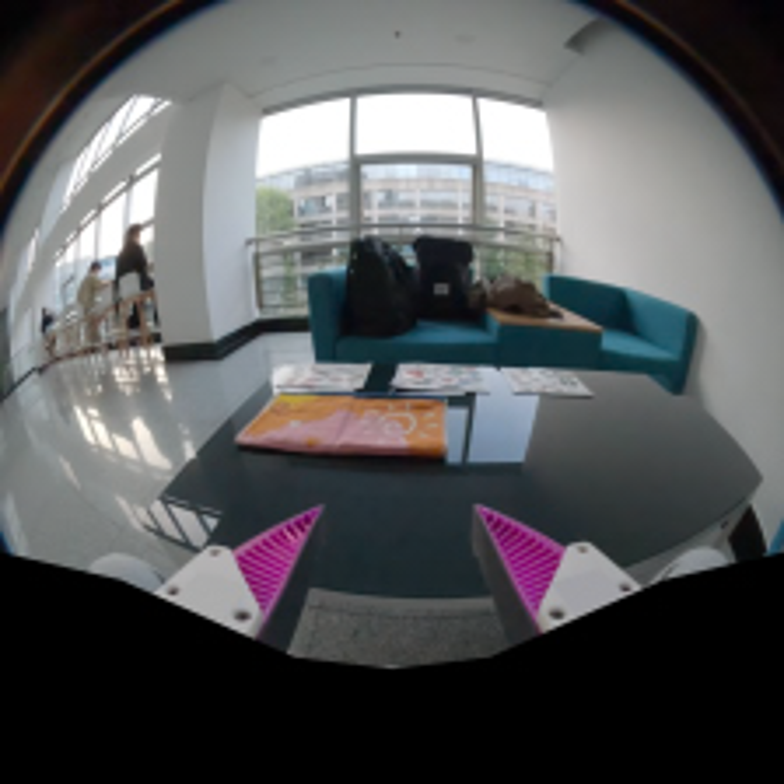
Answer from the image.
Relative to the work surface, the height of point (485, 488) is 0 cm.
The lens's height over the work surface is 28 cm.
